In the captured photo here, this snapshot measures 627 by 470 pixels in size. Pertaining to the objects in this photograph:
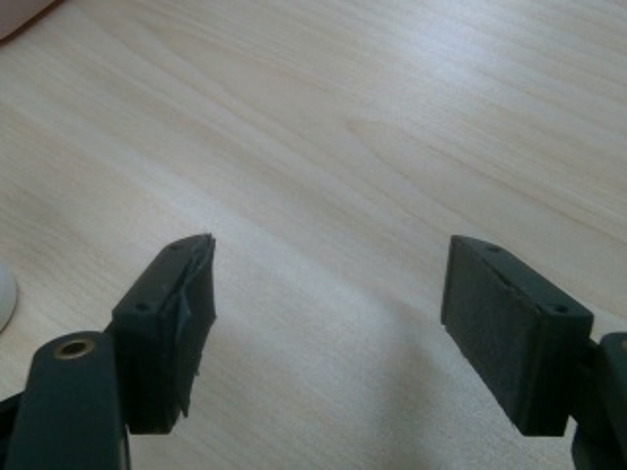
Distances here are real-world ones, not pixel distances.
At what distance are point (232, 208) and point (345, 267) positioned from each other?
4.2 cm

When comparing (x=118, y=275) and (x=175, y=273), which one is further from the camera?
(x=118, y=275)

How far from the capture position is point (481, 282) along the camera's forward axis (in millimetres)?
86

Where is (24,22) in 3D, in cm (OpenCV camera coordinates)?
(-11.8, -8.7, 16.7)

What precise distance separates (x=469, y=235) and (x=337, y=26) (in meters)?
0.11

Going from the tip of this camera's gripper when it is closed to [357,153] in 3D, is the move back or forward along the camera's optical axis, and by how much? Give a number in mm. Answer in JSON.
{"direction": "forward", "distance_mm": 41}

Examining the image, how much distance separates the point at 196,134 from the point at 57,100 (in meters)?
0.06

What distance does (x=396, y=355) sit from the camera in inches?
4.83

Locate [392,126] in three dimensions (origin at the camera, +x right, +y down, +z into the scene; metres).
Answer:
(0.029, -0.040, 0.160)

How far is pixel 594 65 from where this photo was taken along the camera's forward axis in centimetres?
18.3

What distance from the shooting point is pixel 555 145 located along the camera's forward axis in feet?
0.53

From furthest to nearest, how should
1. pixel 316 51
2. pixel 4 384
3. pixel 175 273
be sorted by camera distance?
1. pixel 316 51
2. pixel 4 384
3. pixel 175 273

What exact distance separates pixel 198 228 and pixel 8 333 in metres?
0.06

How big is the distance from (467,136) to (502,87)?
0.104 feet

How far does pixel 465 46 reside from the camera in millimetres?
183

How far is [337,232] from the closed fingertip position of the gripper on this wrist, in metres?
0.03

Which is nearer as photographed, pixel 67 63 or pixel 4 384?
pixel 4 384

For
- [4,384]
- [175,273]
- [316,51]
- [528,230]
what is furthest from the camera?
[316,51]

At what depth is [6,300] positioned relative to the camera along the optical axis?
115 millimetres

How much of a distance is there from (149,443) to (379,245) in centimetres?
8.6

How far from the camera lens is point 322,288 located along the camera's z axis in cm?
13.0

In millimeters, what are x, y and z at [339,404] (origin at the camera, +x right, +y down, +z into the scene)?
(7, 46, 116)

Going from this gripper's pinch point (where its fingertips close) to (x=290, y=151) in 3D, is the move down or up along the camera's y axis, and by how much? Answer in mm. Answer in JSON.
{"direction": "up", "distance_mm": 36}

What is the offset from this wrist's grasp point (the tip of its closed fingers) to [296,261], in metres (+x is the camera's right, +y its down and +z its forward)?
(-0.008, 0.002, 0.020)

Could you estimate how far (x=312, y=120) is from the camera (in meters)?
0.16

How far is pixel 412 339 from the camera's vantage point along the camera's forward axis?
0.12 metres
